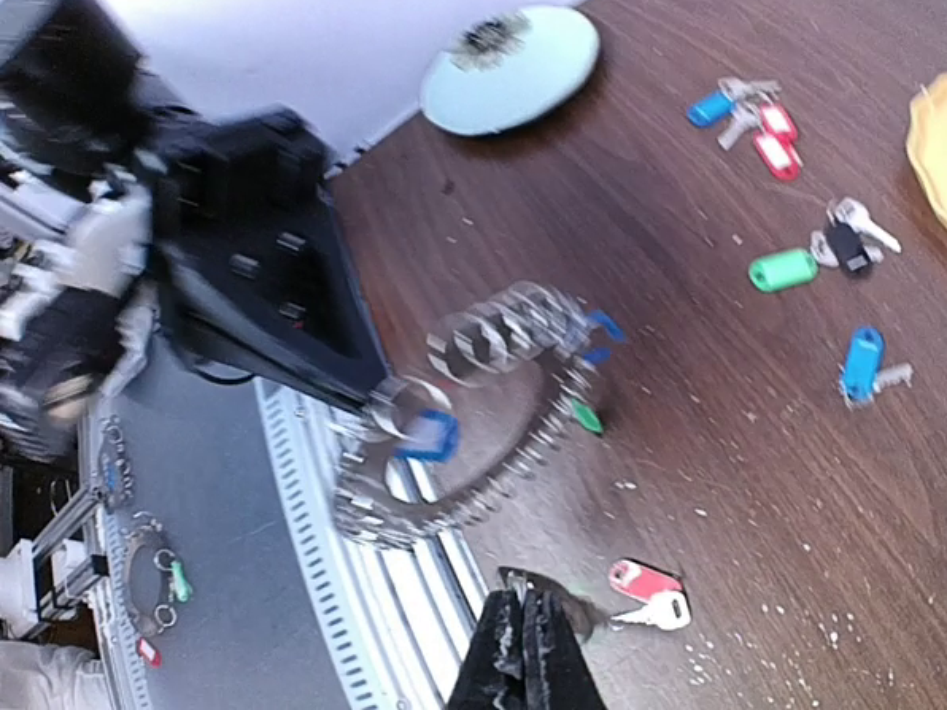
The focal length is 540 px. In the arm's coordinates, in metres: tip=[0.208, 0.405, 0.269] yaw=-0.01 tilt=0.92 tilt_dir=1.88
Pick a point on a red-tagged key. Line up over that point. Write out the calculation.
Red-tagged key: pixel (779, 154)
Going straight down, the gripper lands at: (676, 571)
Error right in the image ≈ 0.126 m
Error up in the image ≈ 0.291 m
Image right, in the arm's axes = (cos(yaw), sin(yaw)) = (cos(-0.01), sin(-0.01)) = (1.000, -0.010)
Image up, in the arm's axes = (-sin(yaw), cos(yaw)) = (0.010, 1.000)
Move = error right * image right + error up * image up = 0.126 * (1.000, -0.010) + 0.291 * (0.010, 1.000) = (0.129, 0.290) m
Goal = tip + move = (0.208, 0.405) + (0.129, 0.290) = (0.337, 0.695) m
Length of the move = sqrt(0.129^2 + 0.290^2) = 0.317 m
Lined up already (within 0.02 m)? 0.317 >= 0.02, so no
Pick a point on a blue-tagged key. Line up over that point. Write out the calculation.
Blue-tagged key: pixel (863, 361)
Going straight down, the gripper lands at: (676, 571)
Error right in the image ≈ 0.140 m
Error up in the image ≈ 0.114 m
Image right, in the arm's axes = (cos(yaw), sin(yaw)) = (cos(-0.01), sin(-0.01)) = (1.000, -0.010)
Image up, in the arm's axes = (-sin(yaw), cos(yaw)) = (0.010, 1.000)
Move = error right * image right + error up * image up = 0.140 * (1.000, -0.010) + 0.114 * (0.010, 1.000) = (0.141, 0.113) m
Goal = tip + move = (0.208, 0.405) + (0.141, 0.113) = (0.349, 0.518) m
Length of the move = sqrt(0.141^2 + 0.113^2) = 0.181 m
Lined up already (within 0.02 m)? 0.181 >= 0.02, so no
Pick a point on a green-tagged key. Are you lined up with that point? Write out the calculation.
Green-tagged key: pixel (595, 428)
Going straight down, the gripper lands at: (676, 571)
Error right in the image ≈ -0.048 m
Error up in the image ≈ 0.102 m
Image right, in the arm's axes = (cos(yaw), sin(yaw)) = (cos(-0.01), sin(-0.01)) = (1.000, -0.010)
Image up, in the arm's axes = (-sin(yaw), cos(yaw)) = (0.010, 1.000)
Move = error right * image right + error up * image up = -0.048 * (1.000, -0.010) + 0.102 * (0.010, 1.000) = (-0.047, 0.102) m
Goal = tip + move = (0.208, 0.405) + (-0.047, 0.102) = (0.161, 0.507) m
Length of the move = sqrt((-0.047)^2 + 0.102^2) = 0.112 m
Lined up (within 0.02 m)? 0.112 >= 0.02, so no
